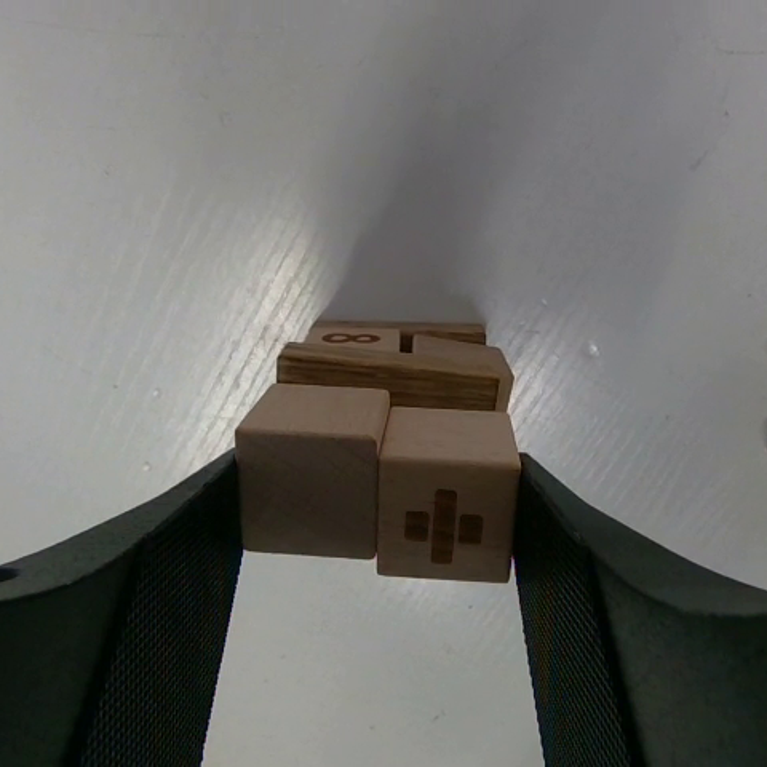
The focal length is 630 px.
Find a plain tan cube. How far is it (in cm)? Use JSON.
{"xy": [307, 443], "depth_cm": 13.1}
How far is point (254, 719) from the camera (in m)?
0.285
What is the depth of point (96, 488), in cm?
24.6
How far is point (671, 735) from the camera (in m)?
0.063
